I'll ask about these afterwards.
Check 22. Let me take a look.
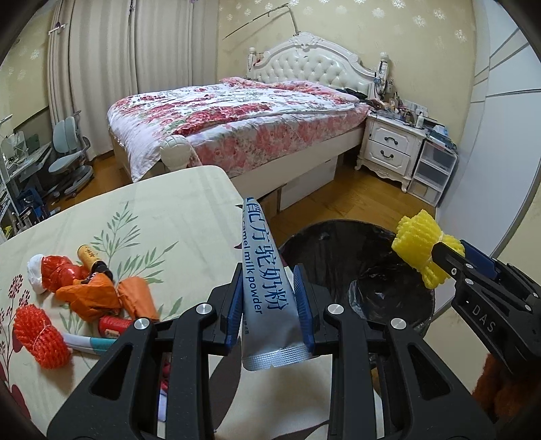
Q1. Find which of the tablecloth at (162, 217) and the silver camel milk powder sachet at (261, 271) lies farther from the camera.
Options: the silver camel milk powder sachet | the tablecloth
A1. the tablecloth

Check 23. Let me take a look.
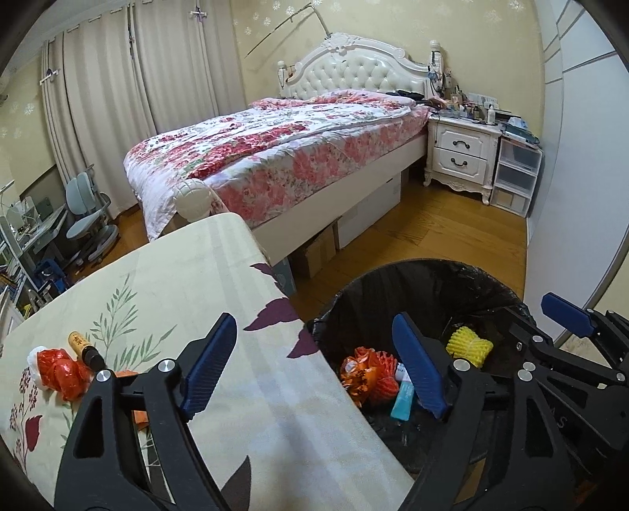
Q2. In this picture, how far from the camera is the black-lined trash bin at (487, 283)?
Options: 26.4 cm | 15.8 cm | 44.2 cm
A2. 26.4 cm

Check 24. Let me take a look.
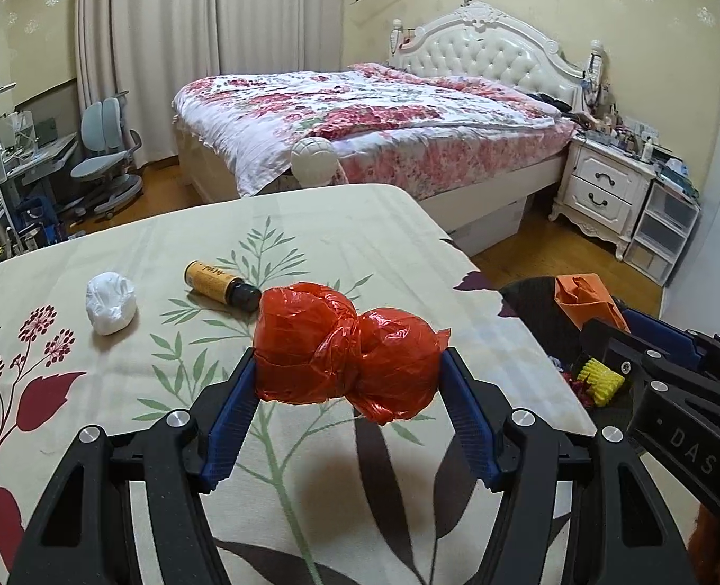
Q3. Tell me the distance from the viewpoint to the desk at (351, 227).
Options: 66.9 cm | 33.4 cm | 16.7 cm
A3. 33.4 cm

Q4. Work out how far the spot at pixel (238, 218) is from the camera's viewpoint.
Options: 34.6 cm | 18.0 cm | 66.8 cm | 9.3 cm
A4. 34.6 cm

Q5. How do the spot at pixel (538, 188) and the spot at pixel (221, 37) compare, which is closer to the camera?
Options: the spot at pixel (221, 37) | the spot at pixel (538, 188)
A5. the spot at pixel (538, 188)

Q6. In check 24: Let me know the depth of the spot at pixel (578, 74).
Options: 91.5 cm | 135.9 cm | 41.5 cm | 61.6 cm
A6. 135.9 cm

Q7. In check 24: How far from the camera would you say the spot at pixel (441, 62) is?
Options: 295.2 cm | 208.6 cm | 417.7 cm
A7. 208.6 cm

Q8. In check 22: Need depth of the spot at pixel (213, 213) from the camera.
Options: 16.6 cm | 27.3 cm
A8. 27.3 cm

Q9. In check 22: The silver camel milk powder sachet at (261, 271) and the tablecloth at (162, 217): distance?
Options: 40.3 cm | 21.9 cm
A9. 21.9 cm

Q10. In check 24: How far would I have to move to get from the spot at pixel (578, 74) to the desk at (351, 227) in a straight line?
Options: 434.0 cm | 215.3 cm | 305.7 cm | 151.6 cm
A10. 215.3 cm

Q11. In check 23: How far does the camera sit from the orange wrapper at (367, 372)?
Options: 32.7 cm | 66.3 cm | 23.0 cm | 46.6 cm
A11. 23.0 cm

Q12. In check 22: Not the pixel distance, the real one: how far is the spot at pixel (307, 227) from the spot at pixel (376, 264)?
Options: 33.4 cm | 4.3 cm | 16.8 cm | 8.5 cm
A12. 16.8 cm

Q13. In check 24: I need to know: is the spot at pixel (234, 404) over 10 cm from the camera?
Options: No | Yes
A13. No

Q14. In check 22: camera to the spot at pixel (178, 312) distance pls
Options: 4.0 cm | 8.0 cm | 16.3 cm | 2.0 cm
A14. 16.3 cm

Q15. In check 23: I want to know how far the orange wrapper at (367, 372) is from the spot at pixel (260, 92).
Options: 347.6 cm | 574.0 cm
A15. 347.6 cm

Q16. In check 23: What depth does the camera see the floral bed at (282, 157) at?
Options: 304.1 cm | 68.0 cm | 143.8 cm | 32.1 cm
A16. 68.0 cm

